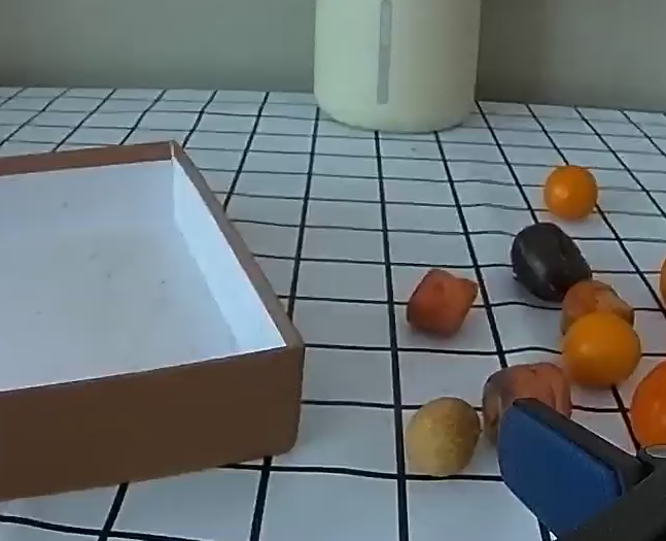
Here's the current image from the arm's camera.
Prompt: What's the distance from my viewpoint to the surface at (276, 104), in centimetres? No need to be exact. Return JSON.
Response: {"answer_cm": 65}

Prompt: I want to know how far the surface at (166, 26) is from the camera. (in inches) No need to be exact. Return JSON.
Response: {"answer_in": 27}

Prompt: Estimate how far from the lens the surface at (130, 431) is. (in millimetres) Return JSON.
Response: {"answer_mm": 242}

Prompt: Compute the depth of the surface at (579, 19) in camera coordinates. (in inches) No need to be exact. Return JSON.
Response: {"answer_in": 27}

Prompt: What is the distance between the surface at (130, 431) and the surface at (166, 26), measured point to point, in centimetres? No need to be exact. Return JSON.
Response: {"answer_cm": 54}

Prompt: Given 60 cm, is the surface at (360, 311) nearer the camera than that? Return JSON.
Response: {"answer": true}

